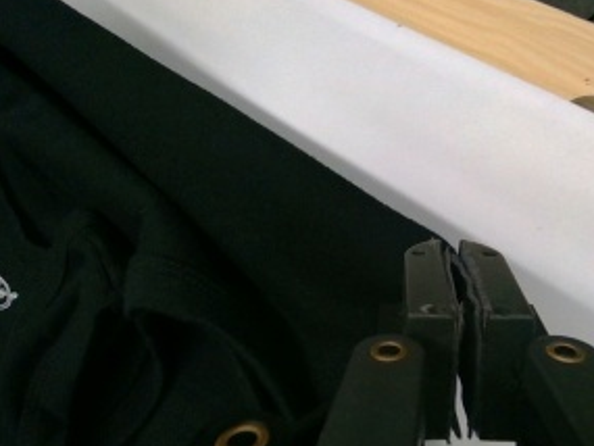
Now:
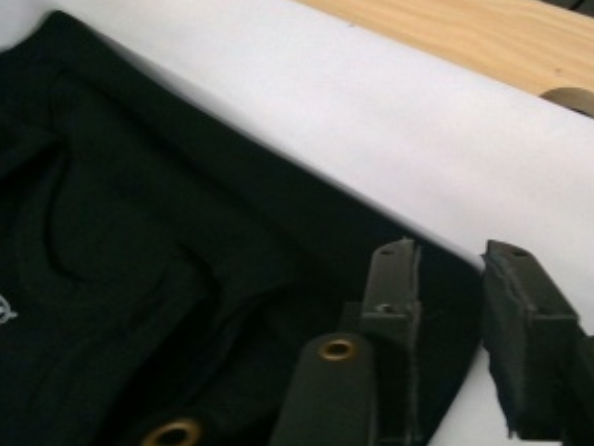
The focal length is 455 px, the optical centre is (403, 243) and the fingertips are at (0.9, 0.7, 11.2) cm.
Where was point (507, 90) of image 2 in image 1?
[540, 94]
